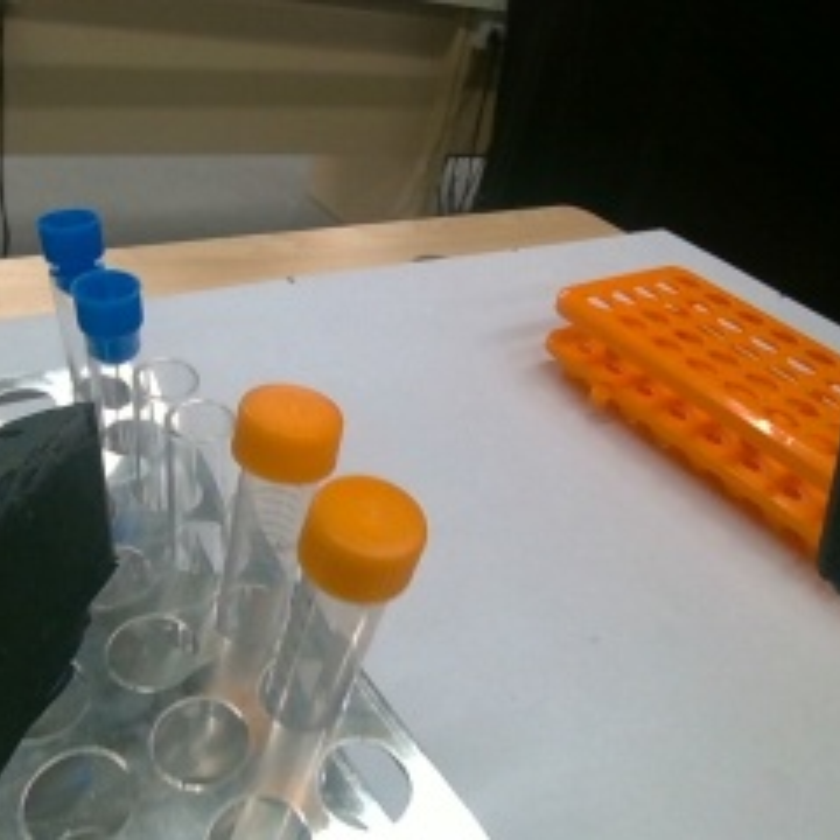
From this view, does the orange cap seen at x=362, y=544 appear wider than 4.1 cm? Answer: no
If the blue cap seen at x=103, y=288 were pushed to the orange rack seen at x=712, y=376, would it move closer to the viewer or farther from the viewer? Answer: farther
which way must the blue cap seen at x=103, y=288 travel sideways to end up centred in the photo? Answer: right
